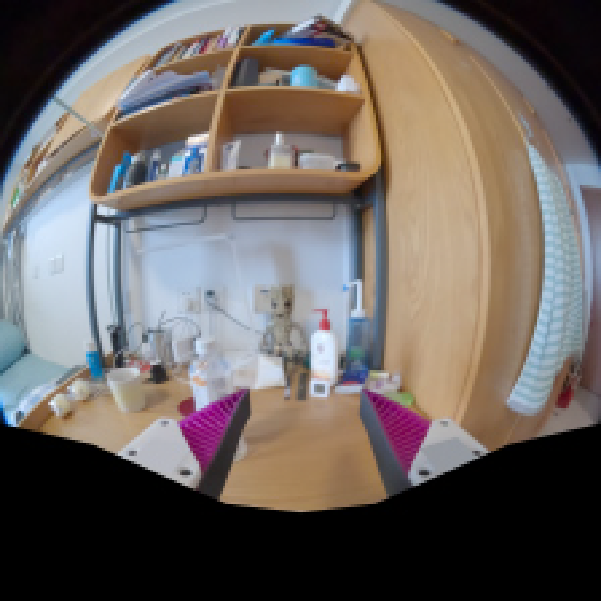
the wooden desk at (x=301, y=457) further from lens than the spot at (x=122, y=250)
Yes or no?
No
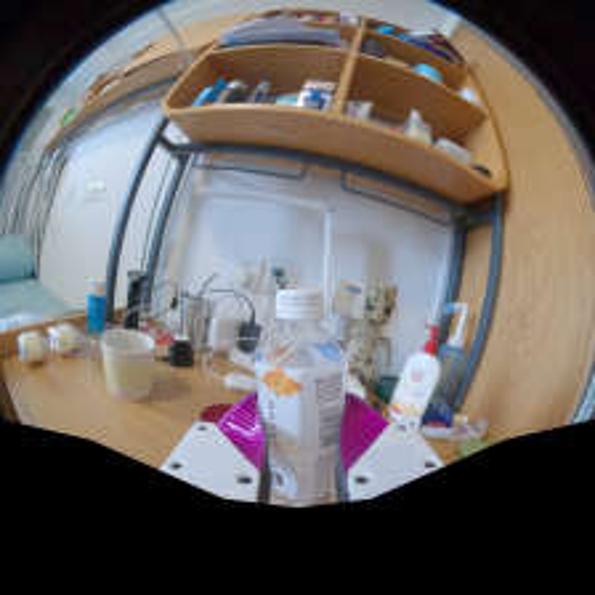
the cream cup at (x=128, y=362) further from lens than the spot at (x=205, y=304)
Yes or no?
No
